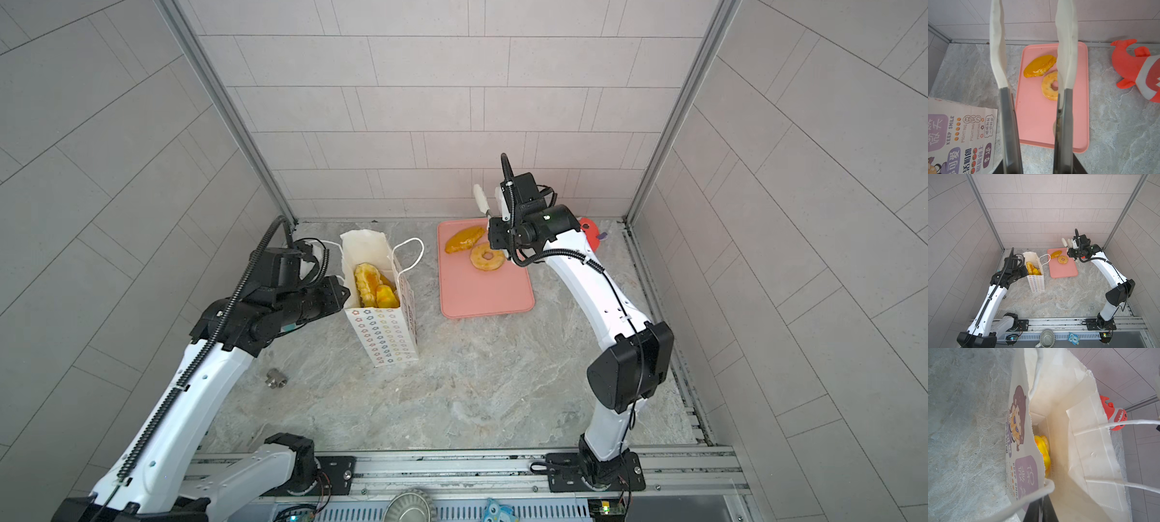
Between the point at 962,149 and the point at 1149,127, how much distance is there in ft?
1.78

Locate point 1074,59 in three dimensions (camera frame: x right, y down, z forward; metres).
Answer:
(0.022, -0.018, 0.074)

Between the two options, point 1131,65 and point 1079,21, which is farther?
point 1079,21

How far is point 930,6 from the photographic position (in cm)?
40.6

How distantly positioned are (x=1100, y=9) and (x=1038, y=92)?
316 millimetres

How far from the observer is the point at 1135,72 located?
300mm

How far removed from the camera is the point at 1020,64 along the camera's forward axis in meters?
0.44

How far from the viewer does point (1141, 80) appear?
293 mm

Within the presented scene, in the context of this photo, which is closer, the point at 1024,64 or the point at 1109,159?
the point at 1109,159

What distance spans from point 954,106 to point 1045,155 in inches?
12.05

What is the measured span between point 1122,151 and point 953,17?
32.10 inches

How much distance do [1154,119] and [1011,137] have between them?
17.19 inches

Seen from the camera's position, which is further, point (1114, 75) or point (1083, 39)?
point (1083, 39)

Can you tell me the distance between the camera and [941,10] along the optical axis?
0.42m

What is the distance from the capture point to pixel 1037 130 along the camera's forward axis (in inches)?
13.61

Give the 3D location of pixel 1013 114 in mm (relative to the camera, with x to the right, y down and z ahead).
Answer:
(-24, 20, 73)

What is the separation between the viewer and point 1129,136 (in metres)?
0.30

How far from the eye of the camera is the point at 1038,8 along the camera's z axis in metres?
0.35

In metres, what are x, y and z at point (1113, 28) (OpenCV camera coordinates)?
(0.241, -0.192, 0.371)

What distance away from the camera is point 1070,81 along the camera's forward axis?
0.07 m

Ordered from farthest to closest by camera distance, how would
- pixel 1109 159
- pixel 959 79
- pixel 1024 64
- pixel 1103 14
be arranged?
1. pixel 959 79
2. pixel 1024 64
3. pixel 1103 14
4. pixel 1109 159

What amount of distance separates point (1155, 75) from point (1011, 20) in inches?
19.48

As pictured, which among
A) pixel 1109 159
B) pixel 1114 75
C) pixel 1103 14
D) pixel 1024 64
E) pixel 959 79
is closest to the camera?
pixel 1109 159
